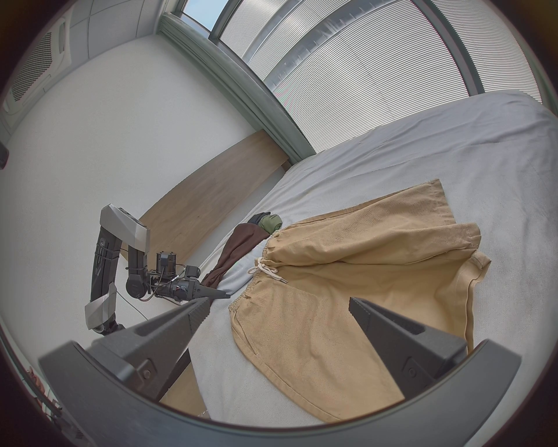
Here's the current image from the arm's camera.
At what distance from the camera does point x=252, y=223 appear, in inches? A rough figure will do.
Its depth is about 26 inches.
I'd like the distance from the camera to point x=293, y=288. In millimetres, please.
The depth is 304 millimetres.
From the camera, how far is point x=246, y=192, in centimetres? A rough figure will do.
About 113 centimetres from the camera.
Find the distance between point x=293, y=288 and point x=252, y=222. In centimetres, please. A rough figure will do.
roughly 42 centimetres
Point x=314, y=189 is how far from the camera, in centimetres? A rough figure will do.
Looks like 63 centimetres.
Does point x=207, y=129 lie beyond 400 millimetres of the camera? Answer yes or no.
yes
